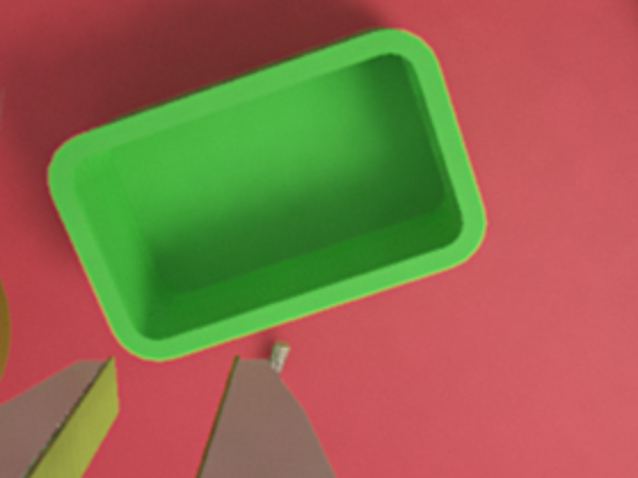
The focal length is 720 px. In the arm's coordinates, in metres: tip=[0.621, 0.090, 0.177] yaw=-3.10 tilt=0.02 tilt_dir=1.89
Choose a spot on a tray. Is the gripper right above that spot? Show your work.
Tray: at (270, 193)
Where the gripper would land: (250, 208)
Offset right in the picture: about 0.006 m
Offset up in the picture: about 0.005 m
Picture right, in the arm's axes = (cos(yaw), sin(yaw)) = (cos(-3.10), sin(-3.10)) = (-0.999, -0.042)
Picture up, in the arm's axes = (-sin(yaw), cos(yaw)) = (0.042, -0.999)
Move = offset right * picture right + offset up * picture up = 0.006 * (-0.999, -0.042) + 0.005 * (0.042, -0.999) = (-0.006, -0.005) m
New position = tip + move = (0.621, 0.090) + (-0.006, -0.005) = (0.615, 0.085) m
Distance to move = sqrt((-0.006)^2 + (-0.005)^2) = 0.008 m
Lined up (within 0.02 m)? 0.008 < 0.02, so yes
